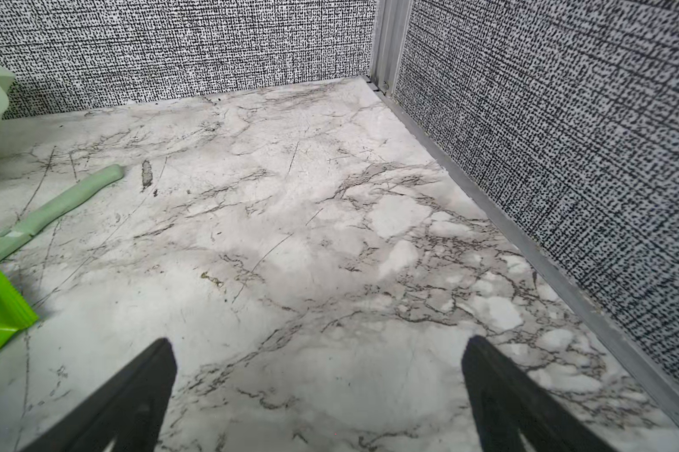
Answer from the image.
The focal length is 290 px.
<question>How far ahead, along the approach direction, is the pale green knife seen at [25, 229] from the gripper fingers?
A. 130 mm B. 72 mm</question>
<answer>A.</answer>
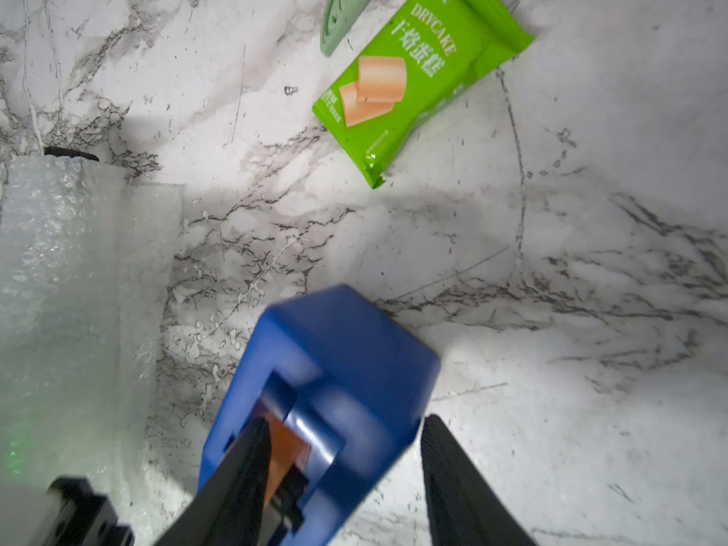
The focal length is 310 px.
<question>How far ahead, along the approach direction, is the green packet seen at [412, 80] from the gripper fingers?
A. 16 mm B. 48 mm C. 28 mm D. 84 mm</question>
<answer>D.</answer>
